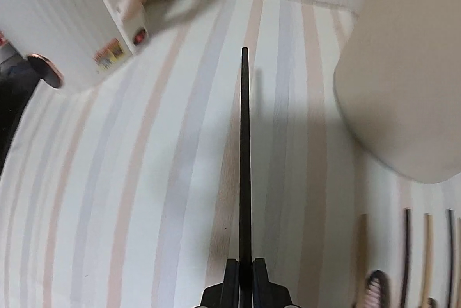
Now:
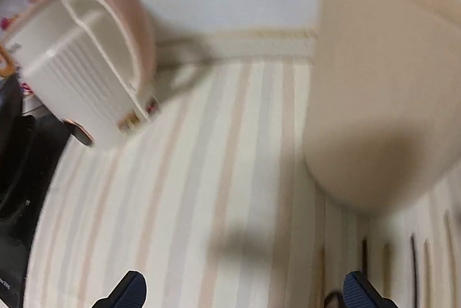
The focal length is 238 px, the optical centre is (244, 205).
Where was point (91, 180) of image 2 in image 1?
[59, 129]
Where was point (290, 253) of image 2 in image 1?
[326, 220]
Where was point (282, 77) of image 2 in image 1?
[301, 17]
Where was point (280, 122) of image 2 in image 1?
[303, 61]
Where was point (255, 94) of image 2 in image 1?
[270, 29]
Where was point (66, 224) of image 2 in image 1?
[27, 188]
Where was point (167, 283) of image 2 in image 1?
[158, 263]
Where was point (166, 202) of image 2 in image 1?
[155, 150]
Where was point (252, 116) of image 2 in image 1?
[269, 51]
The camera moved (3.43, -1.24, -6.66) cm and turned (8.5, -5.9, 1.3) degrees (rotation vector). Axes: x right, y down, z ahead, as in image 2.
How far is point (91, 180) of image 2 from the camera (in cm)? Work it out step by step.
Same point in image 1: (59, 129)
Lens distortion: too large to triangulate
Depth by eye ≈ 29.4 cm
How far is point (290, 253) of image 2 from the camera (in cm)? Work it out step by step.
Same point in image 1: (326, 220)
Lens distortion: small
With the camera's turn undone = (326, 220) rotated by (-8.5, 5.9, -1.3) degrees = (357, 255)
Disparity in x = 357 − 290 = 67 px
Pixels from centre = 357 − 244 = 113 px
Depth = (focal length × move right − pixels from centre × move ahead) / disparity = (238 × 3.43 − 113 × (-6.66)) / 67 = (816.34 − (-752.58)) / 67 = 1568.92 / 67 = 23.4 cm
